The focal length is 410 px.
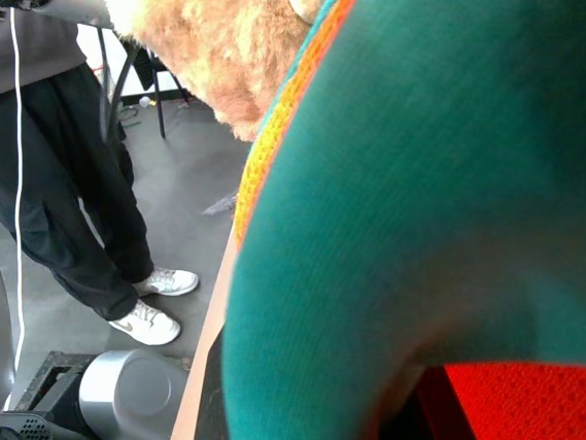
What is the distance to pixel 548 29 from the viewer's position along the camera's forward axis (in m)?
0.04

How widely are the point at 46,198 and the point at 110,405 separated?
0.64 meters

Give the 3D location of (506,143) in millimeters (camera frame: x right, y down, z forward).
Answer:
(25, -9, 48)

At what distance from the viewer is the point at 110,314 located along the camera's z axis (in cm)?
100.6

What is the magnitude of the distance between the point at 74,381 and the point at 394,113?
0.41 metres

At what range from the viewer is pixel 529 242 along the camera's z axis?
56 mm

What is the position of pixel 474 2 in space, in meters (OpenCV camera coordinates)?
(0.019, -0.023, 0.044)

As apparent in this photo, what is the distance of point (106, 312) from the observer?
3.279ft

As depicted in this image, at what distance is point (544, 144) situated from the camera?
4.9 cm

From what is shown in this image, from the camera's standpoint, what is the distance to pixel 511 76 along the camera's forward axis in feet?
0.15

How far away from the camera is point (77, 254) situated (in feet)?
2.97

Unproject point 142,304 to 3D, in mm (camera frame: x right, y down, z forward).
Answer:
(-392, 222, 1055)

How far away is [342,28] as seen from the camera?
47mm

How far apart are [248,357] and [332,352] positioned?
1.1 centimetres

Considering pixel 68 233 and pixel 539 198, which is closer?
pixel 539 198

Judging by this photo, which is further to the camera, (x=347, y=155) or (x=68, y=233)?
(x=68, y=233)

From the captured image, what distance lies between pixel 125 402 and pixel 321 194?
0.40 metres

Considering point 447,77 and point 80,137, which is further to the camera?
point 80,137

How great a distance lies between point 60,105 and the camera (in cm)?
85.8

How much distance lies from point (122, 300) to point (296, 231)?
106.3cm
